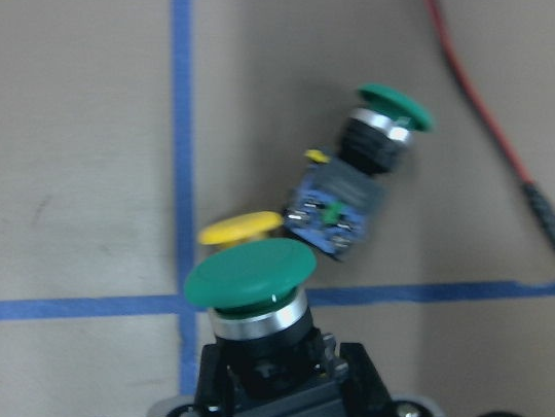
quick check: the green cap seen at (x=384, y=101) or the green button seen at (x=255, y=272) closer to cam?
the green button
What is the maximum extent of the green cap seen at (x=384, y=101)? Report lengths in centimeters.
3.7 centimeters
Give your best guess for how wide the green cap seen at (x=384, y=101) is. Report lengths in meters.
0.012 meters
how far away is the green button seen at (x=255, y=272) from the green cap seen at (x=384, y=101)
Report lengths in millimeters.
114 millimeters
